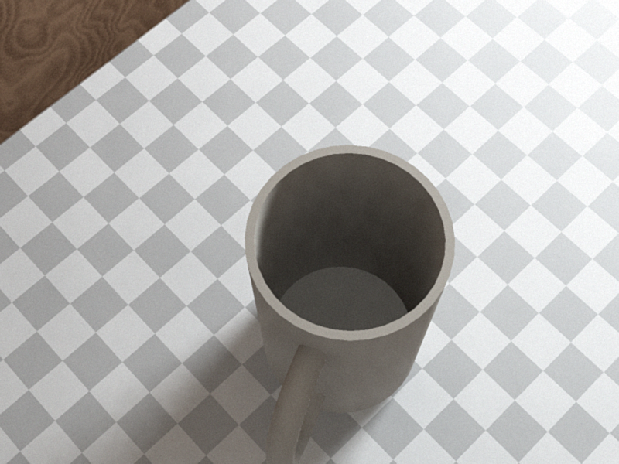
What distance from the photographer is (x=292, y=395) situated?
0.941 feet

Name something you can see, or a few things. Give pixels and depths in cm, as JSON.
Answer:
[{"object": "mug", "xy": [346, 274], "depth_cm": 40.1}]

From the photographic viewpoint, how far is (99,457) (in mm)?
376

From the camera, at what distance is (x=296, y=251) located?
0.368 meters

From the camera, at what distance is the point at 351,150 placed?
11.87 inches

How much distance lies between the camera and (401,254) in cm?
35.9

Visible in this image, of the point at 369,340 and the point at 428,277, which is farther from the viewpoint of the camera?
the point at 428,277

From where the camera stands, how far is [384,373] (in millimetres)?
331

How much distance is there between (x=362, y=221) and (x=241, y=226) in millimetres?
81

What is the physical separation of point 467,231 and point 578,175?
6.0cm

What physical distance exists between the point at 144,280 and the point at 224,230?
0.137 ft

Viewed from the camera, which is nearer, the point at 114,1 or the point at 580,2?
the point at 580,2

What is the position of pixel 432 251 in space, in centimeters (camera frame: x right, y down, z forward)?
(4.3, 0.7, 31.7)

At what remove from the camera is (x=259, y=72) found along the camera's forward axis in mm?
445

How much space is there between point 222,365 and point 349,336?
12.6 cm

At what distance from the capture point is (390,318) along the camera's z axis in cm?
39.4

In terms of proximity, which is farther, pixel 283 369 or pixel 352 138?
pixel 352 138

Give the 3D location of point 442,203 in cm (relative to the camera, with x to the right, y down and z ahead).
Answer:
(4.3, -0.9, 29.4)
